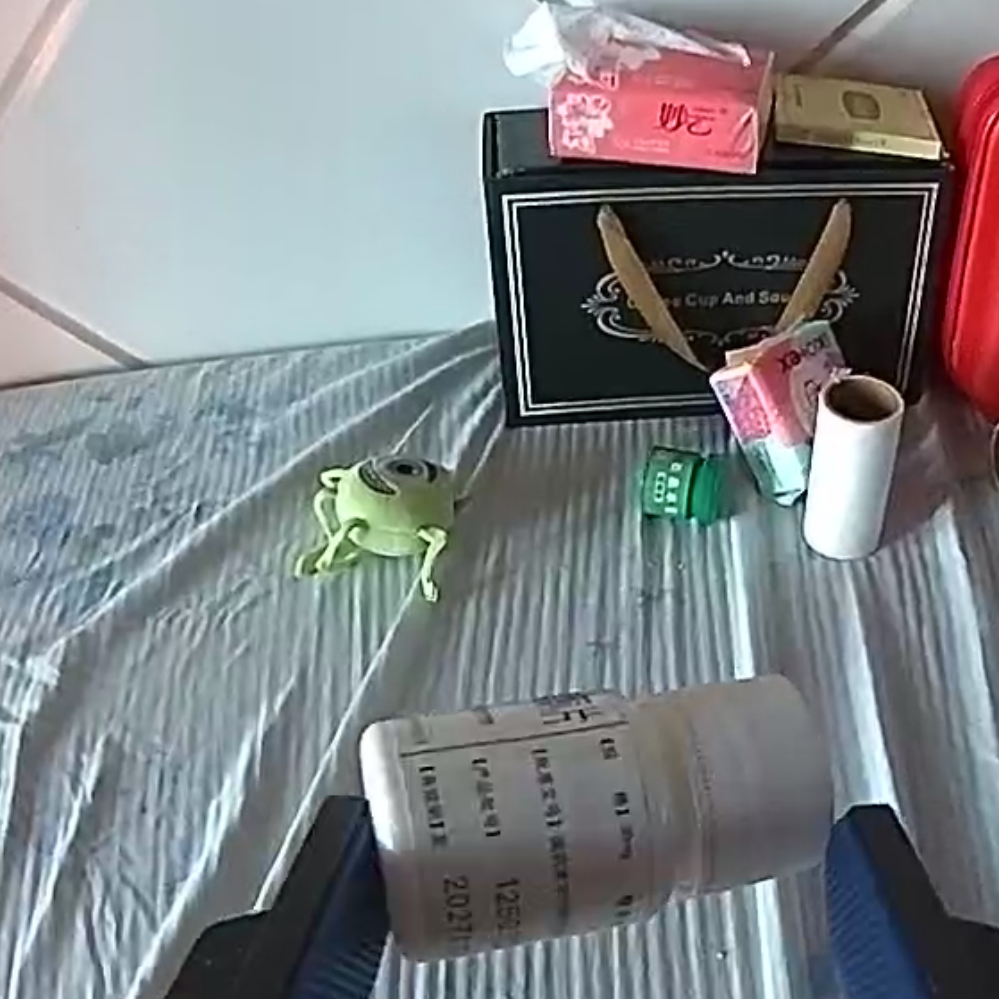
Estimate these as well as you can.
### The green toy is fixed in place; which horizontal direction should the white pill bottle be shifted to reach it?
Left.

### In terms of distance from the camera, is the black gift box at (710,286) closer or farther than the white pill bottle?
Farther.

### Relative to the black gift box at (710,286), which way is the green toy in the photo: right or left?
Left.

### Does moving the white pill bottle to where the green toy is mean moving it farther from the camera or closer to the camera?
Farther.

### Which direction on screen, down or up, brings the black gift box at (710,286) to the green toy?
Down.

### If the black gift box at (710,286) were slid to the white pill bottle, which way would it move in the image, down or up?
Down.

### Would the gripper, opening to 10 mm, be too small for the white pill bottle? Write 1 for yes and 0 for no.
1

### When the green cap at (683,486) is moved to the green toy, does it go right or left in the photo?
Left.

